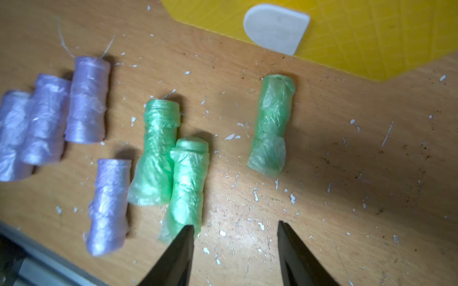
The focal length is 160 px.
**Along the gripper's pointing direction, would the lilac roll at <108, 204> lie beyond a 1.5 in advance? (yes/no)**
Yes.

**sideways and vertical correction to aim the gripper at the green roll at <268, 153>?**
Right: 1.4 in and up: 0.1 in.

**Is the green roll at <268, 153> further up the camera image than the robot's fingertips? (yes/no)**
Yes.

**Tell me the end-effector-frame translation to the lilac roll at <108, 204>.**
Left: 5.7 in, down: 2.2 in and forward: 2.9 in.

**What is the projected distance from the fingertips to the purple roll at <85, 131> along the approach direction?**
Roughly 4.6 in.

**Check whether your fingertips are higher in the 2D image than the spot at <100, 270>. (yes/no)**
Yes.

